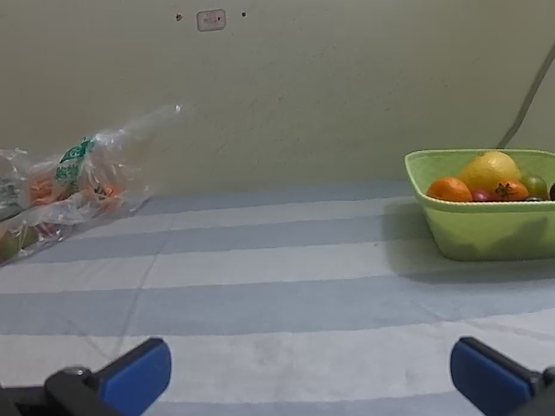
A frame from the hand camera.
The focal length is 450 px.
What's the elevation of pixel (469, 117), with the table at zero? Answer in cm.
approximately 7.0 cm
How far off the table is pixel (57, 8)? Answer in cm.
approximately 27.2 cm
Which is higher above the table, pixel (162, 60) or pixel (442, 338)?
pixel (162, 60)
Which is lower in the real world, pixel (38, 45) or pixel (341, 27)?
pixel (341, 27)
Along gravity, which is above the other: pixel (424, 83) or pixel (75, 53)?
pixel (75, 53)
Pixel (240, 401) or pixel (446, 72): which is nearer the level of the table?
pixel (240, 401)
